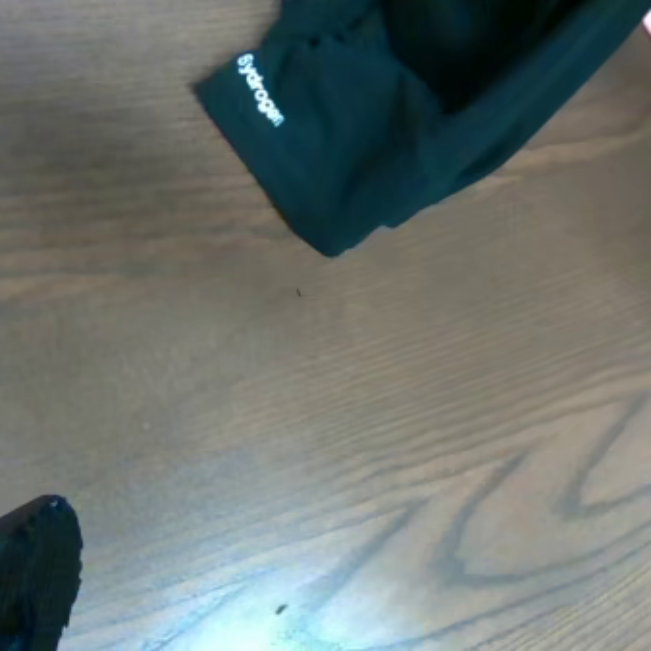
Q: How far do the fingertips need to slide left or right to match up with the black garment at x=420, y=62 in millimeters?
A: 37 mm to the right
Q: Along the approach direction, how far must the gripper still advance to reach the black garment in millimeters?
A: 390 mm
